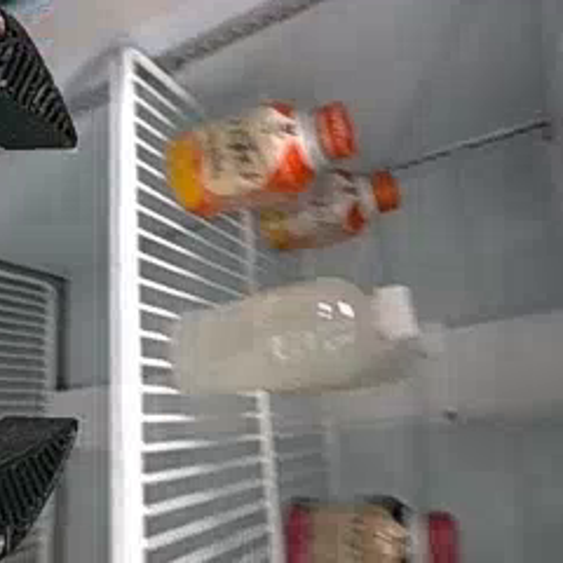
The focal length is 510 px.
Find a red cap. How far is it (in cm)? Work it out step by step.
Position in the image: (336, 127)
Edges: (332, 105), (339, 158)
Span in the image = √((339 - 332)² + (158 - 105)²) = 53 px
True span ≈ 3.6 cm
Depth = focal length × true span / span in the image = 510 × 3.6 / 53 = 34.6 cm
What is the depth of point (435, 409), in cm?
53.5
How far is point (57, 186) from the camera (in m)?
0.576
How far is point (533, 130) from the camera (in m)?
0.536
